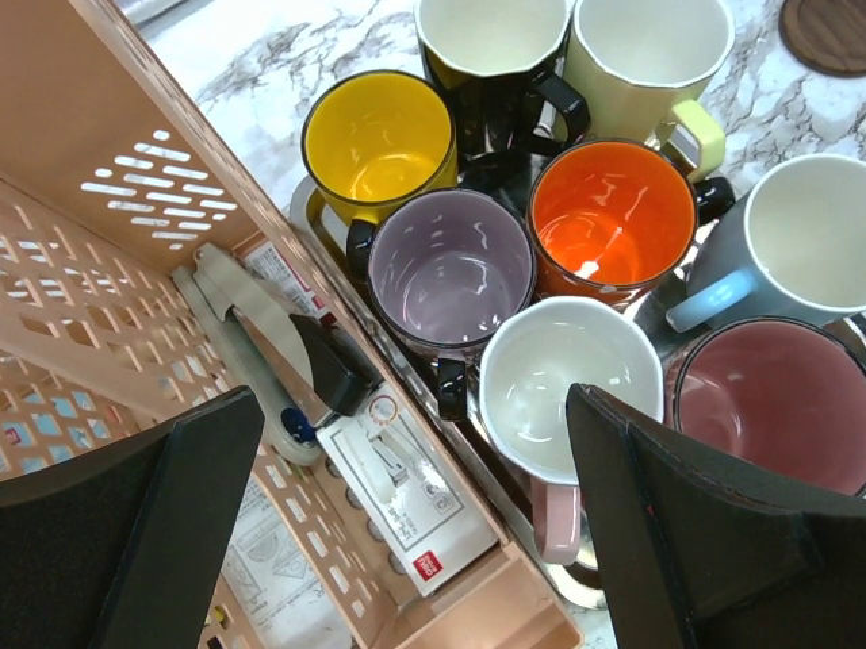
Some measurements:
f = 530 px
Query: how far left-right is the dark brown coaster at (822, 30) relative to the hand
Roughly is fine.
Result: Right: 29 centimeters.
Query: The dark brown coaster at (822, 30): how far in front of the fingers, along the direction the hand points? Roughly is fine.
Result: Roughly 34 centimeters.
